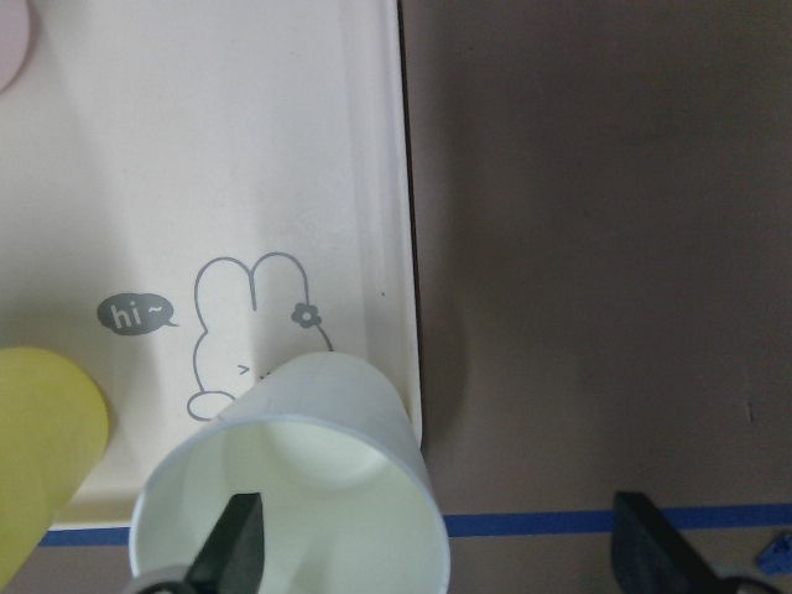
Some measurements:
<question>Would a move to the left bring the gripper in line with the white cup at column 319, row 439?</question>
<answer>yes</answer>
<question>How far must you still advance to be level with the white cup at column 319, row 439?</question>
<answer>approx. 6.3 centimeters</answer>
